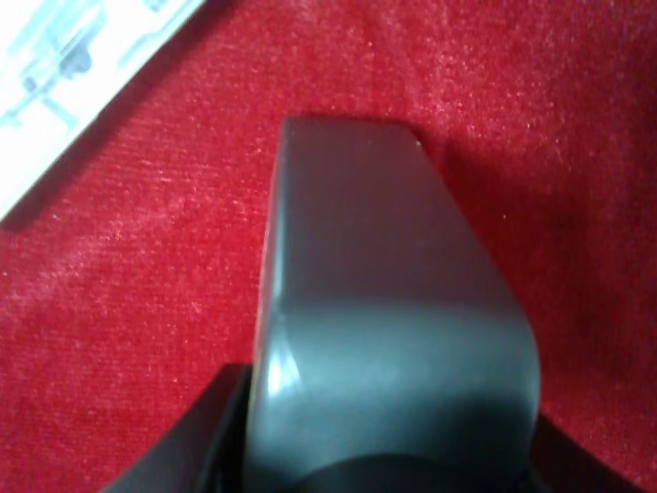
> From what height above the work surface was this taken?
158 millimetres.
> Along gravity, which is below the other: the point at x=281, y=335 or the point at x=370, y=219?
The point at x=370, y=219.
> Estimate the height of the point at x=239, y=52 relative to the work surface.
0 millimetres.
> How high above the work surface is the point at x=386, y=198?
57 millimetres.
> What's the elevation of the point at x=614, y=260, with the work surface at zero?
0 millimetres.
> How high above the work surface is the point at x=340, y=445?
103 millimetres.
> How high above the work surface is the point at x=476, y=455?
104 millimetres.
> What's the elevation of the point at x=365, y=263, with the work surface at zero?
83 millimetres.
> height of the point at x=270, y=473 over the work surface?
103 millimetres.
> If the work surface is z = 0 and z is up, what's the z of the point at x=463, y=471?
104 millimetres.
